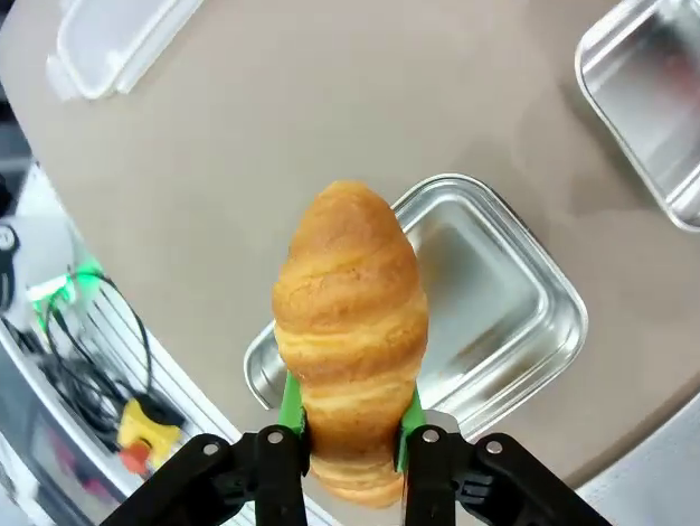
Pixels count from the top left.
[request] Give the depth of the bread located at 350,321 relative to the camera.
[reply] About 106 millimetres.
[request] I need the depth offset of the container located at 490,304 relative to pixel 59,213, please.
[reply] About -245 millimetres.
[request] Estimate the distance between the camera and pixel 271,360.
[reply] About 257 millimetres.
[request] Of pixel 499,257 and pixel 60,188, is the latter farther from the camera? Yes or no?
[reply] Yes.
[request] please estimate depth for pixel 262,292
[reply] About 289 millimetres.
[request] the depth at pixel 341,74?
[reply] About 244 millimetres.
